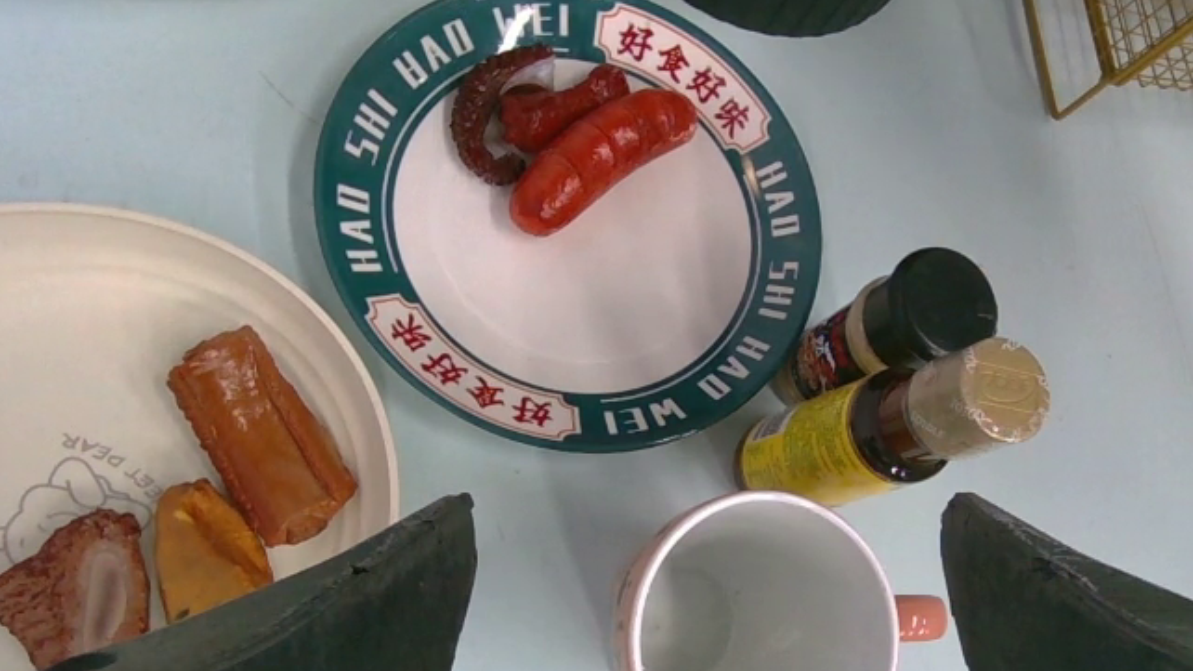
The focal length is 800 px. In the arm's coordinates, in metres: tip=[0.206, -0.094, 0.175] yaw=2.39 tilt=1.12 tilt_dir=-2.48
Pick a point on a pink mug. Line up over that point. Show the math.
Pink mug: at (759, 636)
Going straight down, the gripper lands at: (577, 557)
Error right in the picture ≈ 0.063 m
Error up in the picture ≈ -0.030 m
Picture right, in the arm's axes = (cos(yaw), sin(yaw)) = (cos(2.39), sin(2.39)) = (-0.731, 0.683)
Picture up, in the arm's axes = (-sin(yaw), cos(yaw)) = (-0.683, -0.731)
Move = error right × picture right + error up × picture up = 0.063 × (-0.731, 0.683) + (-0.030) × (-0.683, -0.731) = (-0.026, 0.065) m
Goal = tip + move = (0.206, -0.094) + (-0.026, 0.065) = (0.180, -0.029) m
Distance to move = √((-0.026)² + 0.065²) = 0.070 m
Lined up before the move (within 0.02 m)? 0.070 ≥ 0.02, so no
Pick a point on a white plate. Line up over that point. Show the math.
White plate: at (34, 394)
Going straight down, the gripper lands at: (577, 557)
Error right in the picture ≈ -0.181 m
Error up in the picture ≈ 0.050 m
Picture right, in the arm's axes = (cos(yaw), sin(yaw)) = (cos(2.39), sin(2.39)) = (-0.731, 0.683)
Picture up, in the arm's axes = (-sin(yaw), cos(yaw)) = (-0.683, -0.731)
Move = error right × picture right + error up × picture up = -0.181 × (-0.731, 0.683) + 0.050 × (-0.683, -0.731) = (0.098, -0.160) m
Goal = tip + move = (0.206, -0.094) + (0.098, -0.160) = (0.304, -0.254) m
Distance to move = √(0.098² + (-0.160)²) = 0.188 m
Lined up before the move (within 0.02 m)? 0.188 ≥ 0.02, so no
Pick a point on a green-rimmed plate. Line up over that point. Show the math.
Green-rimmed plate: at (563, 264)
Going straight down, the gripper lands at: (577, 557)
Error right in the picture ≈ -0.009 m
Error up in the picture ≈ 0.117 m
Picture right, in the arm's axes = (cos(yaw), sin(yaw)) = (cos(2.39), sin(2.39)) = (-0.731, 0.683)
Picture up, in the arm's axes = (-sin(yaw), cos(yaw)) = (-0.683, -0.731)
Move = error right × picture right + error up × picture up = -0.009 × (-0.731, 0.683) + 0.117 × (-0.683, -0.731) = (-0.073, -0.092) m
Goal = tip + move = (0.206, -0.094) + (-0.073, -0.092) = (0.133, -0.186) m
Distance to move = √((-0.073)² + (-0.092)²) = 0.117 m
Lined up before the move (within 0.02 m)? 0.117 ≥ 0.02, so no
